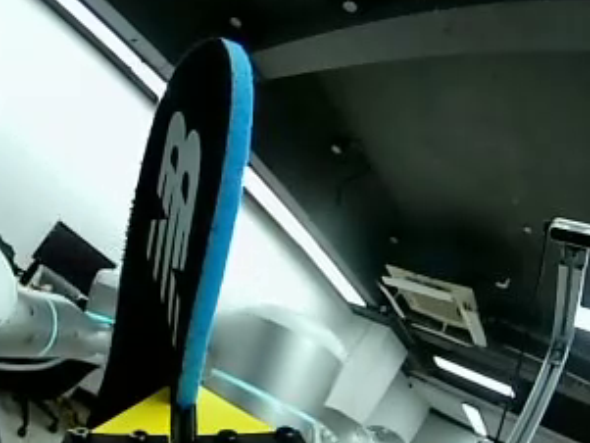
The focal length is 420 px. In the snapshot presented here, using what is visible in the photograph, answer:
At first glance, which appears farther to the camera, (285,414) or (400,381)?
(400,381)

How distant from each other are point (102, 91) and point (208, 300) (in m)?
3.316

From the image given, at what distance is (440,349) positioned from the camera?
493.5 centimetres

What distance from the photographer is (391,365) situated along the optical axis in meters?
5.230

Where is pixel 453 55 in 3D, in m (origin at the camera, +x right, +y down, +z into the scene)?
(1.038, -0.998, 2.306)

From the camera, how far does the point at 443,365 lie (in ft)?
15.926

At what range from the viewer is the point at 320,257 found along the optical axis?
14.176 feet

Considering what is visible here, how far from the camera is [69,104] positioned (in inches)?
106.87

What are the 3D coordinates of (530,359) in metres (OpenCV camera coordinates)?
(2.669, 1.416, 3.829)

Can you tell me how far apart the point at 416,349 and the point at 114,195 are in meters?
4.211

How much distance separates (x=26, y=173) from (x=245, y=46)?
1.933 meters

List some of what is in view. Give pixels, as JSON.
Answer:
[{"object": "blue insole", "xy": [187, 202]}]

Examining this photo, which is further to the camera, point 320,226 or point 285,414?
point 320,226

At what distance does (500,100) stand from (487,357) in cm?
313.9

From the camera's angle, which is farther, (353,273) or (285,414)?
(353,273)

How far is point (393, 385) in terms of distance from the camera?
5598 millimetres

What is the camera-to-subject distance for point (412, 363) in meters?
5.440

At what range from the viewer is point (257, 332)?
0.380 m
